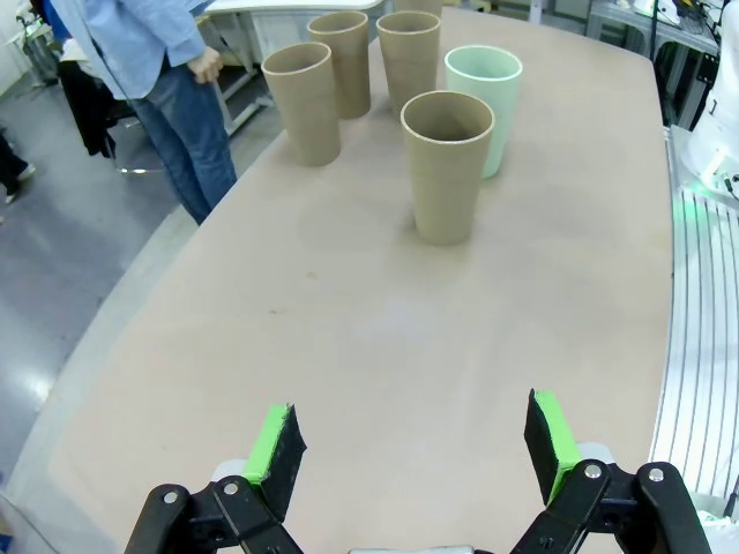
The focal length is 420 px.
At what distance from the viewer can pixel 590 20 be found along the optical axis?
1.43 metres

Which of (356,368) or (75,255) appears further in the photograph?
(75,255)

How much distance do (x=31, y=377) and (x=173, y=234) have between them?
39.89 inches

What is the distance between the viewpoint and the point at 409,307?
0.45 metres

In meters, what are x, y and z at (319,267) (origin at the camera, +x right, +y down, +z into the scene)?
(-0.059, -0.020, 0.488)

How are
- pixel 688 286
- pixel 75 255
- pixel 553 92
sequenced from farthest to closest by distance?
pixel 75 255 > pixel 553 92 > pixel 688 286

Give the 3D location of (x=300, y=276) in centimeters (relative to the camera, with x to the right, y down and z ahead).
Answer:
(-8.1, -0.9, 48.4)

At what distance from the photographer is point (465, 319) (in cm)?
43.3

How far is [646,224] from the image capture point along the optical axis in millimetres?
475

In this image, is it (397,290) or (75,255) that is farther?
(75,255)

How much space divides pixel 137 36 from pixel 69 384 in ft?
4.68

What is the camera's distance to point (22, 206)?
2.23 metres

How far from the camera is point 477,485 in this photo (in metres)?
0.34

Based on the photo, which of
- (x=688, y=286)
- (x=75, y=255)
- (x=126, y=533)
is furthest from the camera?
(x=75, y=255)

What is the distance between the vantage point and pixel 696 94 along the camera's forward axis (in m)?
1.34

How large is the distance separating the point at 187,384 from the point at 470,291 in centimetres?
32.8

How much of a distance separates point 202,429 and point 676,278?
73.5 centimetres

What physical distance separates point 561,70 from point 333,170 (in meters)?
0.51

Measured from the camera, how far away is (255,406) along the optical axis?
403 mm

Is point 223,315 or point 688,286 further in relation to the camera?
point 688,286

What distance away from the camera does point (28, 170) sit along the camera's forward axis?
7.823 ft

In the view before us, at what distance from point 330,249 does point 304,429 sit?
21.6cm

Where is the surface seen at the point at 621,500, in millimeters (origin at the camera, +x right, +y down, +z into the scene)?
(60, 52, 78)
